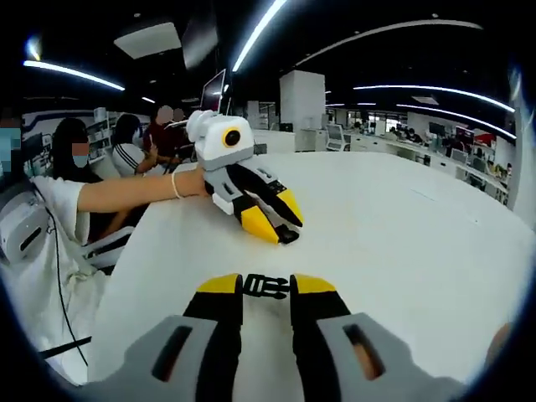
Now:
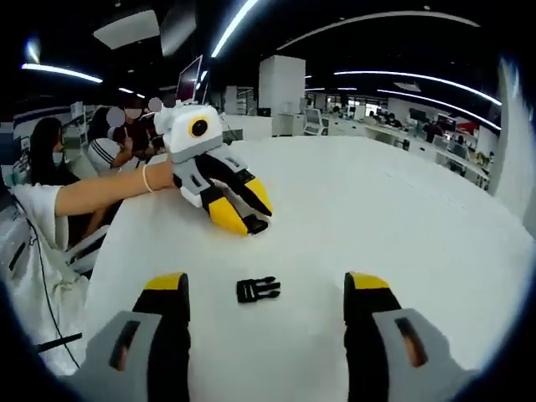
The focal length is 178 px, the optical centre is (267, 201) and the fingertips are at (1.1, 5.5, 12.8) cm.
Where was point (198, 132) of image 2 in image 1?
[231, 142]
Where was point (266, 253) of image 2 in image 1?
[297, 262]
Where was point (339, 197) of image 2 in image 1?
[364, 211]
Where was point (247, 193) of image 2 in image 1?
[279, 203]
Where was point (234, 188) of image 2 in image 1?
[265, 198]
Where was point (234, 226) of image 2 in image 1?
[266, 235]
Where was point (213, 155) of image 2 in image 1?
[244, 165]
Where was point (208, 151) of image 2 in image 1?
[239, 161]
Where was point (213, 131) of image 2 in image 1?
[245, 142]
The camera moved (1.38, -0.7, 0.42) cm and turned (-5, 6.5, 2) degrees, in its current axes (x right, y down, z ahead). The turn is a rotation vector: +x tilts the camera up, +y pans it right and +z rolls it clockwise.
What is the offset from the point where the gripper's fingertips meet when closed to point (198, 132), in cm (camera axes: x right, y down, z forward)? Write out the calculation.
In image 1: (231, 142)
Lens distortion: too large to triangulate
Estimated depth ≈ 20.4 cm
Right of the camera ≈ -8.7 cm
Down from the camera ≈ -8.7 cm
From the fingertips = (right, down, depth) - fingertips = (-8.7, -8.7, 20.4) - (1.1, 5.5, 12.8) = (-9.8, -14.2, 7.6) cm
Between the fingers? no
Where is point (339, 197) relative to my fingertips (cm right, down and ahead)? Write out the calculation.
In image 1: (364, 211)
Lens distortion: too large to triangulate
Estimated depth ≈ 27.5 cm
Right of the camera ≈ 11.9 cm
Down from the camera ≈ -0.6 cm
From the fingertips = (right, down, depth) - fingertips = (11.9, -0.6, 27.5) - (1.1, 5.5, 12.8) = (10.8, -6.1, 14.7) cm
Between the fingers? no
